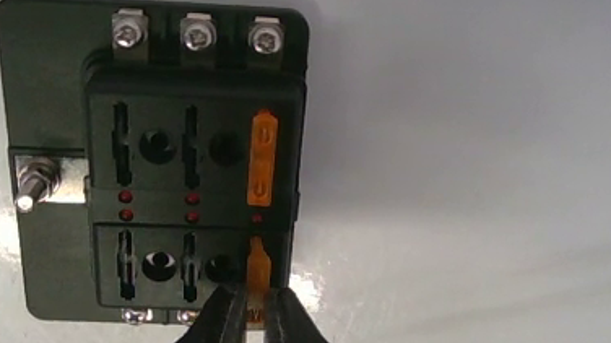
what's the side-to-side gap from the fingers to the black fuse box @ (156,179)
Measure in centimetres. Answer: 1.9 cm left, approximately.
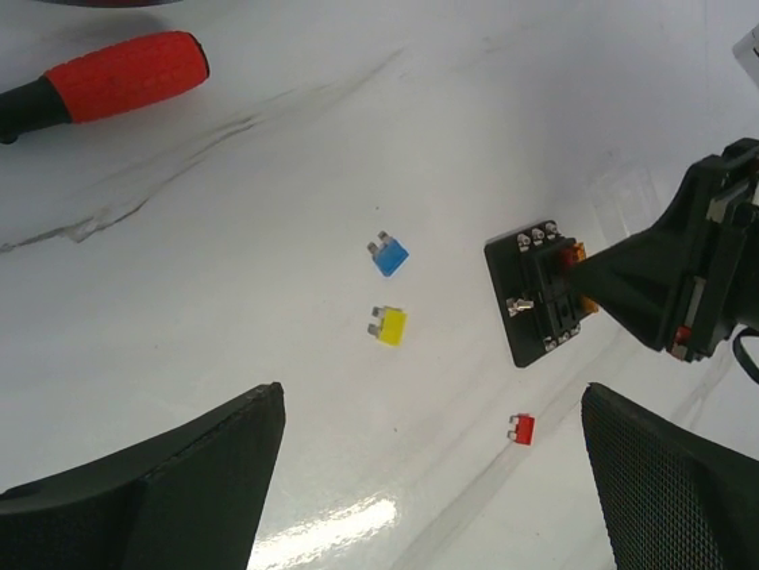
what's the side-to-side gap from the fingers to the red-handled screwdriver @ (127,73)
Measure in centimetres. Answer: 10.7 cm left, approximately.
